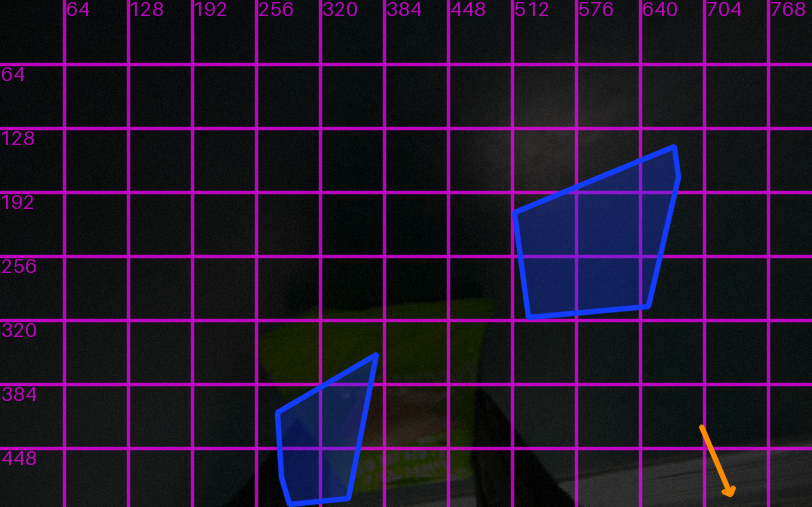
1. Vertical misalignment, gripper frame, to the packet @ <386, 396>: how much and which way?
0.031 m up in the tool frame.
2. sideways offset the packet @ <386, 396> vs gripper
For the packet @ <386, 396>: 0.004 m left.
